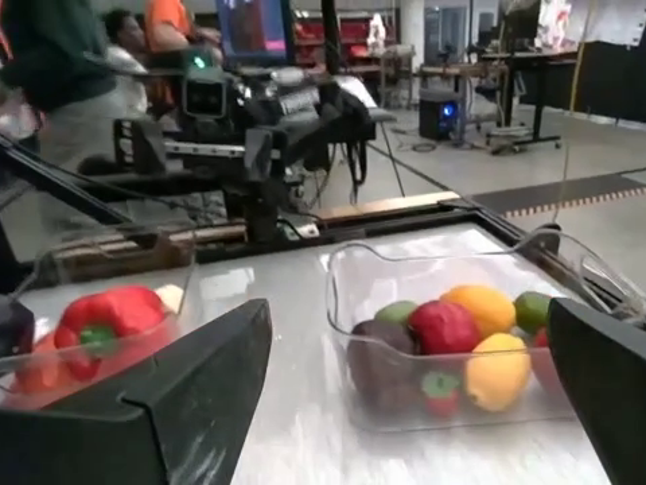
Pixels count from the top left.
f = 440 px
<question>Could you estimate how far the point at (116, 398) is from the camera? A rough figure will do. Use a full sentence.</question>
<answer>The estimated depth of the point at (116, 398) from the camera is 6 cm.</answer>
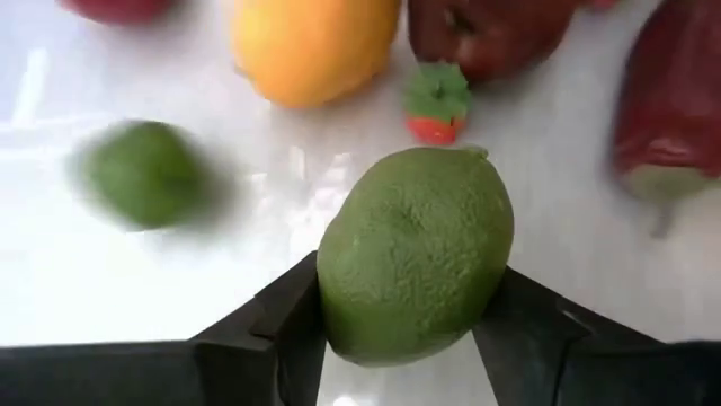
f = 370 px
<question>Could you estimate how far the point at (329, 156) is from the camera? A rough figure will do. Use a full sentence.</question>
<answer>The estimated depth of the point at (329, 156) from the camera is 18 cm.</answer>
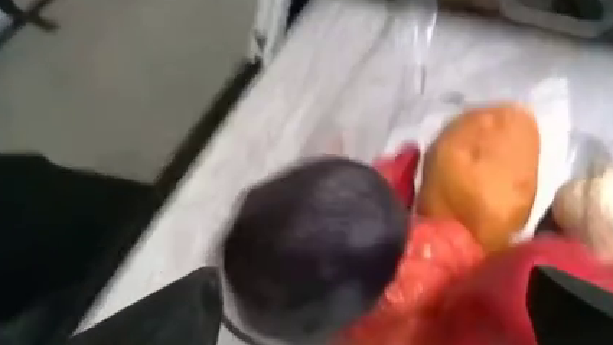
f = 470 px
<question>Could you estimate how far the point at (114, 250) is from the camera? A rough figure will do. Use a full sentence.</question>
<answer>The estimated depth of the point at (114, 250) from the camera is 27 cm.</answer>
